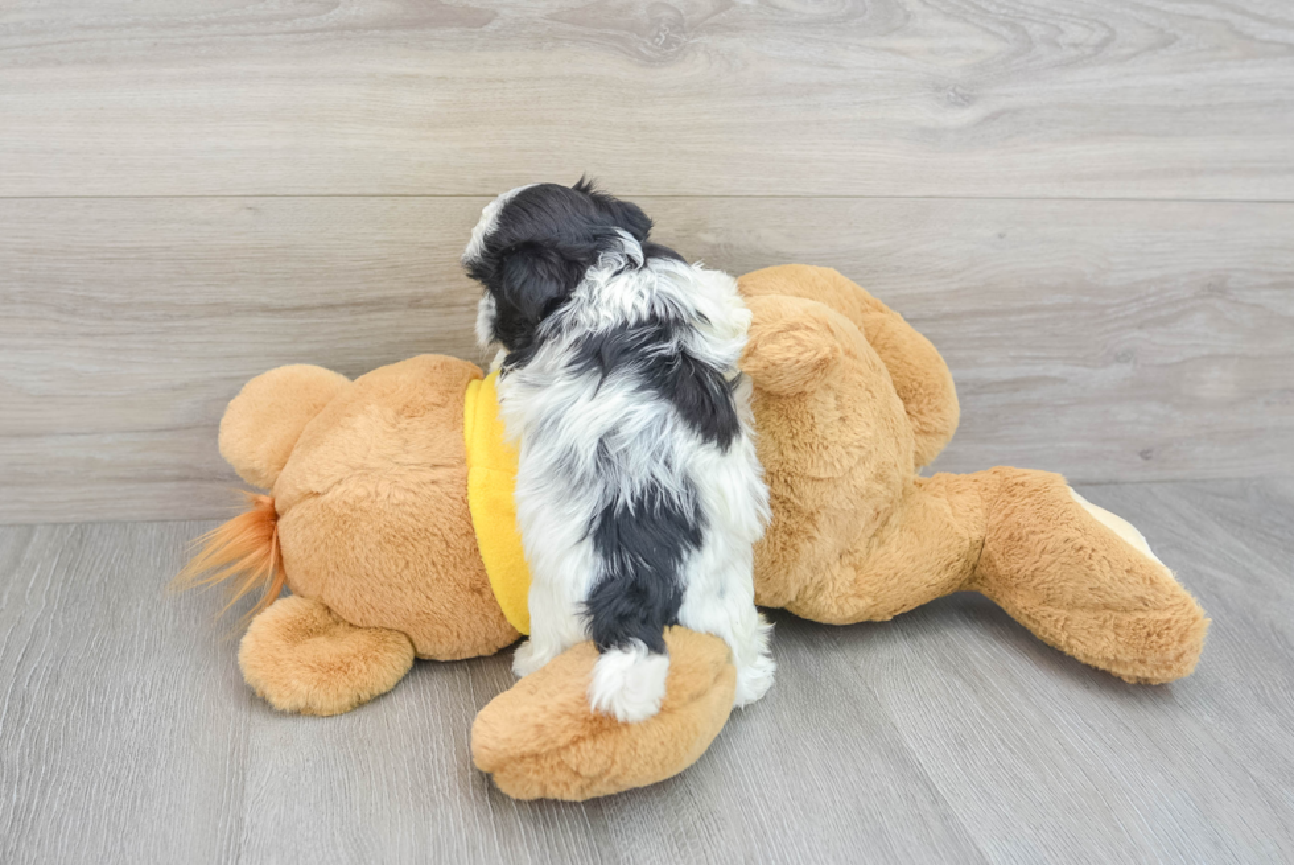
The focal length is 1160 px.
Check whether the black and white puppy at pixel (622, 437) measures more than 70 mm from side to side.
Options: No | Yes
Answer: Yes
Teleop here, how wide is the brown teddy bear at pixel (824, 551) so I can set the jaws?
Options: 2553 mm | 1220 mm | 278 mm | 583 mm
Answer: 278 mm
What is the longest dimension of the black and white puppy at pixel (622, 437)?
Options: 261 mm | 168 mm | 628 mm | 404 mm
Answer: 261 mm
